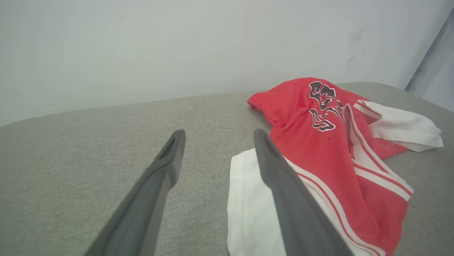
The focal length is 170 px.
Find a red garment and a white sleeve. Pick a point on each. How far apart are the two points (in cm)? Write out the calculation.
Red garment: pixel (320, 135), depth ~ 25.3 cm
White sleeve: pixel (402, 127), depth ~ 25.8 cm
Gap across the image ~ 14.0 cm
Depth gap = 25.8 - 25.3 = 0.5 cm
Total distance = sqrt(gap across the image**2 + depth gap**2) = sqrt(14.0**2 + 0.5**2) = 14.0 cm
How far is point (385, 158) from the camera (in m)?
0.244
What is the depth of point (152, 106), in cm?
37.5
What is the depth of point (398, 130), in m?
0.261
